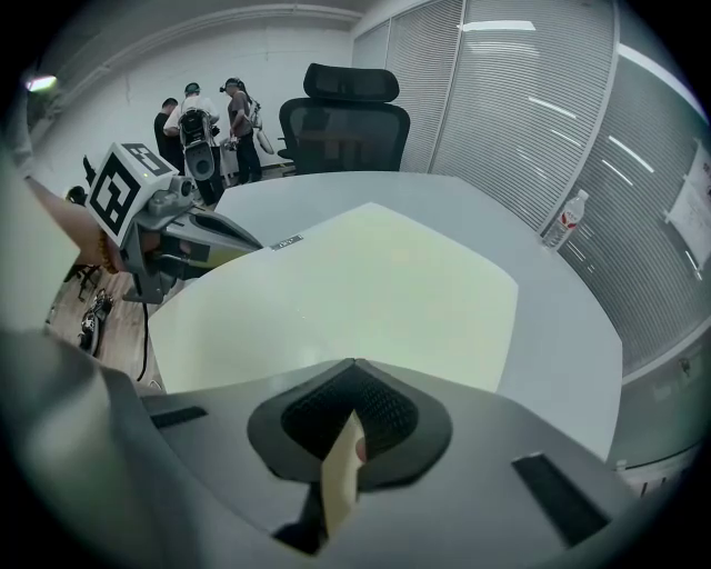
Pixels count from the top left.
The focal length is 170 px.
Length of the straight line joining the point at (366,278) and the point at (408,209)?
about 30.0 centimetres

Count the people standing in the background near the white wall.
Three people.

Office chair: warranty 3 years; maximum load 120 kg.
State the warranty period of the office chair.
The office chair's warranty is 3 years.

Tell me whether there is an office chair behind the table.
Yes, there is.

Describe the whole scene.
A fisheye view shows a pale table with a light yellowish-green sheet on it, and a gripper holding a thin pale piece in the foreground. Another hand-held gripper with a black-and-white square marker reaches in from the left. Behind the table are an office chair, some people standing by a white wall, and glass partitions with blinds.

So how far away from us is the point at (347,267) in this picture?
about 16.7 centimetres

